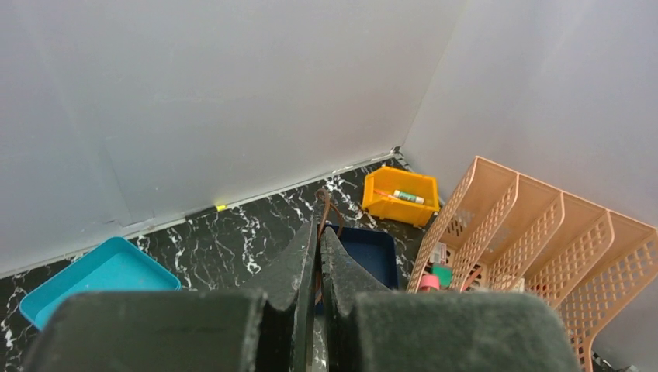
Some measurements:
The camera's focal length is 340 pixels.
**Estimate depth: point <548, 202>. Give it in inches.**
~24.6 inches

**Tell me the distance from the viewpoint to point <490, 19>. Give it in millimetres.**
~733 millimetres

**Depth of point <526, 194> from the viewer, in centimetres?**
~63.6 centimetres

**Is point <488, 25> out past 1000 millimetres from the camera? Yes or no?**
no

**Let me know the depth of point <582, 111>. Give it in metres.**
~0.628 metres

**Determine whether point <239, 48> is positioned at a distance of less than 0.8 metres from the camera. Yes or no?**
yes

